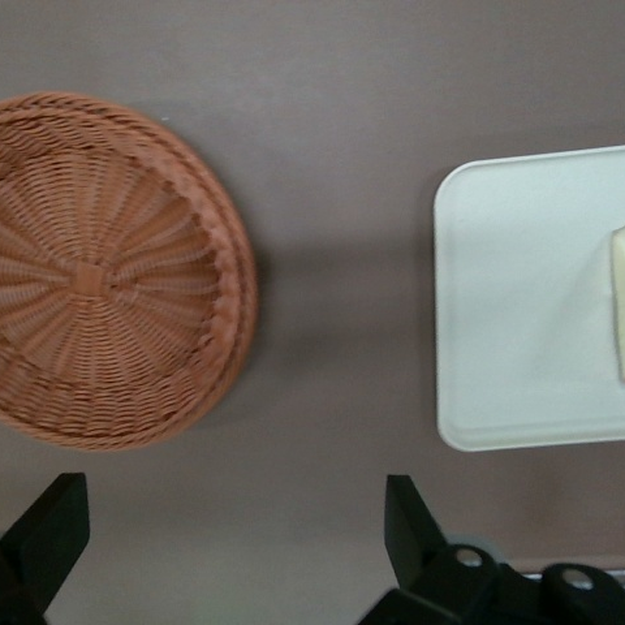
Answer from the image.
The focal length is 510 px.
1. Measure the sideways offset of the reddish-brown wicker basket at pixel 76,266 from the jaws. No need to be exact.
16 cm to the left, more or less.
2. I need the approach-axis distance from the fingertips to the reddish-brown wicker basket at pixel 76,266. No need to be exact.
The reddish-brown wicker basket at pixel 76,266: 29 cm.
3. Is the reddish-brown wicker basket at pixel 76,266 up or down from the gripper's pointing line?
Shift up.
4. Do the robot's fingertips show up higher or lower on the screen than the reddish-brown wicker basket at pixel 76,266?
The robot's fingertips are lower in the shot.
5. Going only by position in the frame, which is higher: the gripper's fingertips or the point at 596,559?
The gripper's fingertips are higher in the frame.
